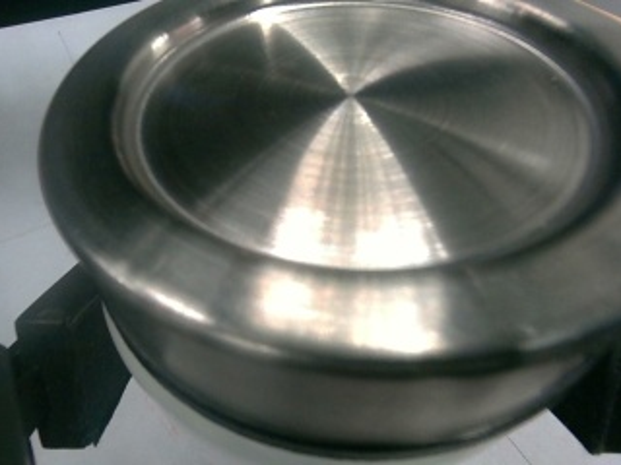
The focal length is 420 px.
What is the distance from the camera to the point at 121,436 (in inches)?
6.32

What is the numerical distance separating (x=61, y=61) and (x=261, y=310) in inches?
14.55

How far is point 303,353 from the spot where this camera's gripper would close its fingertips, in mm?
68

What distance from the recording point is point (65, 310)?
66mm

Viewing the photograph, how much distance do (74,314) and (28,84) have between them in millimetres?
320

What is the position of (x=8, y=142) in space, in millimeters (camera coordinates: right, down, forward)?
(-199, -59, 262)

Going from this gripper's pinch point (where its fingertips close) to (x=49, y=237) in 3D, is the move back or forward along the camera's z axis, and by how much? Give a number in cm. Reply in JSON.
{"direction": "forward", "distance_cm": 10.4}

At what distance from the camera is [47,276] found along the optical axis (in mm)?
202

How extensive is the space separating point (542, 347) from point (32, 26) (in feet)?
1.50

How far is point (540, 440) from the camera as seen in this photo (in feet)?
0.56

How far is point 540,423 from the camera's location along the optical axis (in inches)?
6.81

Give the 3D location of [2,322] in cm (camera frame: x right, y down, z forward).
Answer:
(-14.4, 4.2, 18.6)

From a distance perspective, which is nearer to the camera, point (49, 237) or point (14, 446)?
point (14, 446)

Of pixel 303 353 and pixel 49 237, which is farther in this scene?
pixel 49 237

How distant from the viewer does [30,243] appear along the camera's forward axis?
0.21 metres

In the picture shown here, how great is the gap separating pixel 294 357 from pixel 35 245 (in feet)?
0.73

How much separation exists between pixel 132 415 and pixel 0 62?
314 mm

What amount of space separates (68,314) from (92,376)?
0.01 meters

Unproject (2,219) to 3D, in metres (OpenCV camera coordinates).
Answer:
(-0.172, -0.007, 0.222)

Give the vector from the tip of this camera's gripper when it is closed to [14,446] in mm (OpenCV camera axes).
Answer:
(-35, 19, -66)

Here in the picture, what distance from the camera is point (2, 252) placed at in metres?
0.21

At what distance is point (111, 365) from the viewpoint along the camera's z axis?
0.247 feet

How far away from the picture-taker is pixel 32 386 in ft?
0.20
